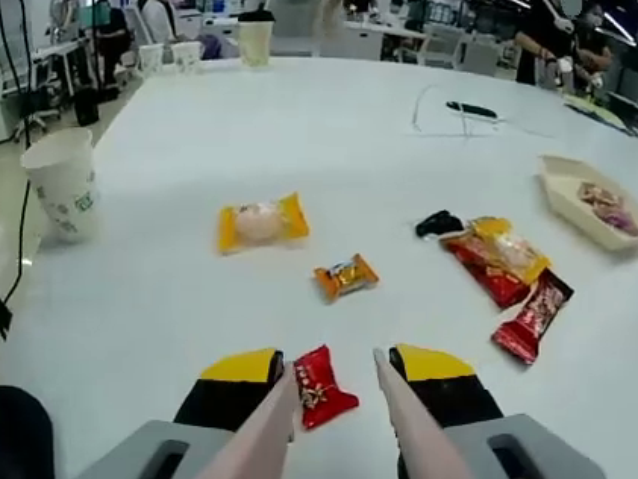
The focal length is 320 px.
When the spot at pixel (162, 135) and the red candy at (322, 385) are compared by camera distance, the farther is the spot at pixel (162, 135).
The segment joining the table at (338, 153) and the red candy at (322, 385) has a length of 284 millimetres.
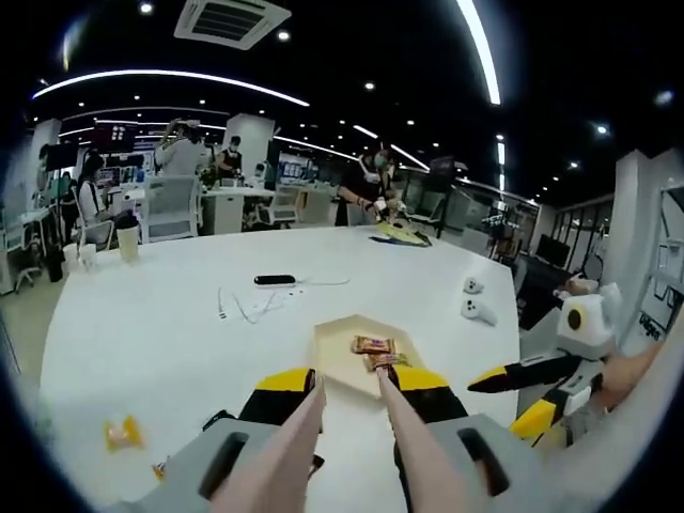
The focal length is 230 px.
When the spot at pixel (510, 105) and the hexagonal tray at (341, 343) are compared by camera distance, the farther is the spot at pixel (510, 105).
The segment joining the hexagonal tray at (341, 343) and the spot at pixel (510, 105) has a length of 3843 millimetres.
